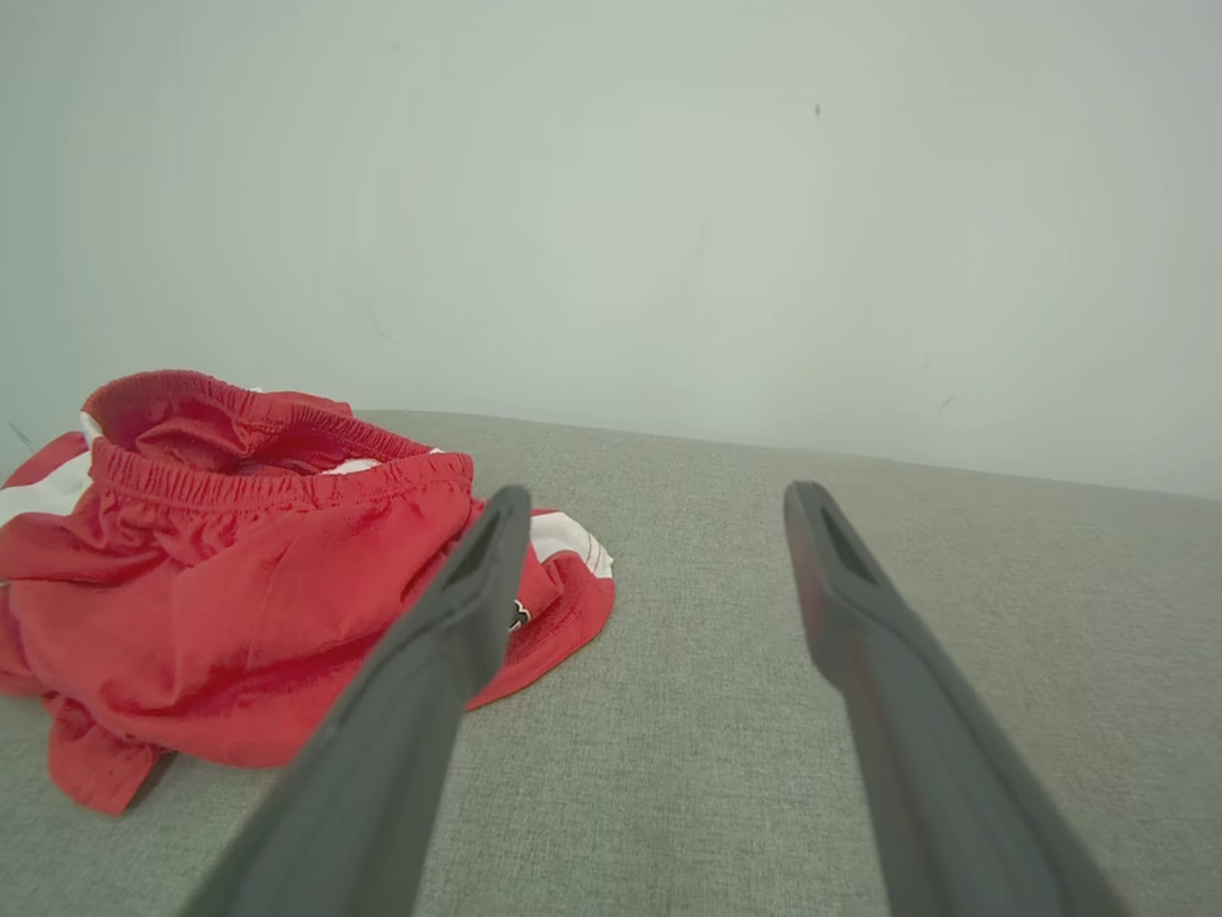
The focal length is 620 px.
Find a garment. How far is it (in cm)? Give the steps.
Pixel: (154, 562)
Opposite edges: (49, 745), (321, 399)
Size in the image = √((321 − 49)² + (745 − 399)²) = 440 px
Real size ≈ 18.1 cm
Depth = focal length × real size ÷ size in the image = 620 × 18.1 ÷ 440 = 25.5 cm
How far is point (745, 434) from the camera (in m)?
0.642
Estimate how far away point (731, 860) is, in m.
0.203
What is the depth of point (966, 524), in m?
0.390
